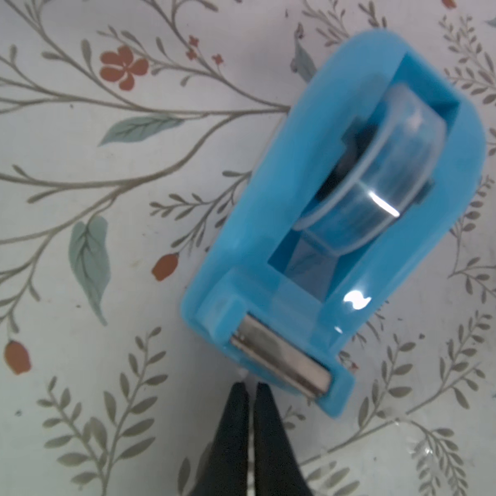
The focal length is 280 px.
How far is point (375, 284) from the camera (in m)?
0.078
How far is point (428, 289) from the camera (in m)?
0.120
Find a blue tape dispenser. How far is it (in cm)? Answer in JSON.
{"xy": [360, 190], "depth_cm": 6.0}
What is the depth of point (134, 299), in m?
0.094
